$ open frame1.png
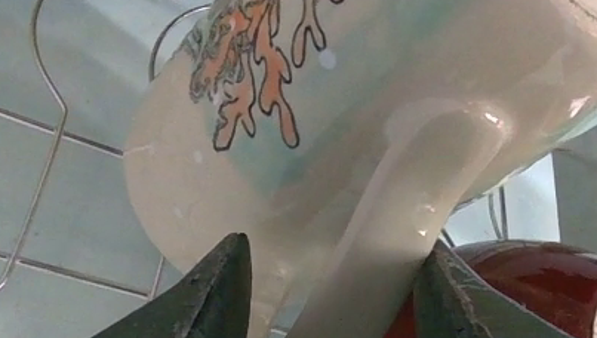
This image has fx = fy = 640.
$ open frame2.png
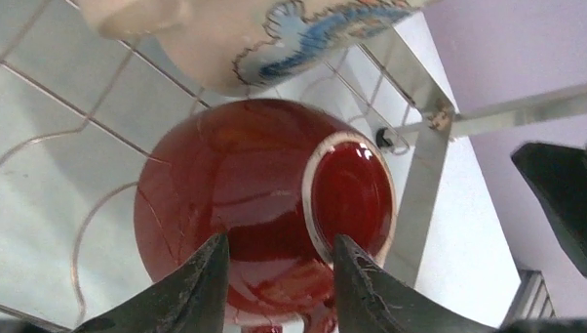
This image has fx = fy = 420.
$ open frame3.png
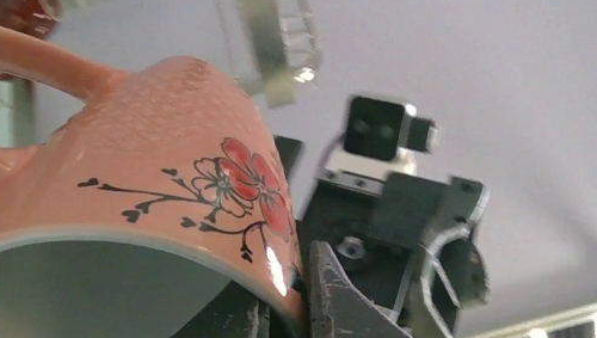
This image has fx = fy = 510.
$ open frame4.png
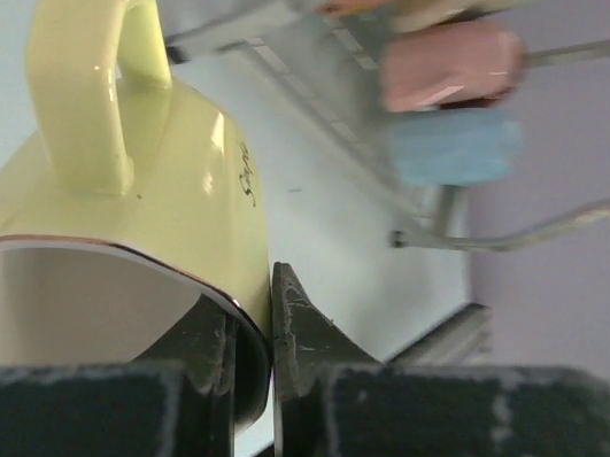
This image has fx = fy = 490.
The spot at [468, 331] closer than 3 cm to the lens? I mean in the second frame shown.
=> Nope
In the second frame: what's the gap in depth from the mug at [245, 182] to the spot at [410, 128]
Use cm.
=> About 21.9 cm.
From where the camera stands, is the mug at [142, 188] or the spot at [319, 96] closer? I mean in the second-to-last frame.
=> Looks like the mug at [142, 188].
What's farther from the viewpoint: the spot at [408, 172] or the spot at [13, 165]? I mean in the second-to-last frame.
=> The more distant is the spot at [408, 172].
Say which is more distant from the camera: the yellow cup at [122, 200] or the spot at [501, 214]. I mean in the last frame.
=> Farther: the spot at [501, 214]
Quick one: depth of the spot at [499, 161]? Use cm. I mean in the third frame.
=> The spot at [499, 161] sits about 86.3 cm away.
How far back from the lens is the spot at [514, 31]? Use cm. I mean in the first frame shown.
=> Roughly 9.5 cm.
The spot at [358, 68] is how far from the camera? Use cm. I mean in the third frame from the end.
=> About 37.5 cm from the camera.
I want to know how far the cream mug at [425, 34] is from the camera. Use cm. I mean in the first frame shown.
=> Close to 10.2 cm.
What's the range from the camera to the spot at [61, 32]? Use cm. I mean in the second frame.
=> Close to 22.0 cm.
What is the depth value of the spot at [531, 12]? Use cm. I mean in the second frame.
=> I'd estimate 45.7 cm.
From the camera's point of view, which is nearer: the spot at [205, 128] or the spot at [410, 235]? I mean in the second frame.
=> Looks like the spot at [205, 128].
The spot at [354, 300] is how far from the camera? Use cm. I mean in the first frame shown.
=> Somewhere near 12.2 cm.
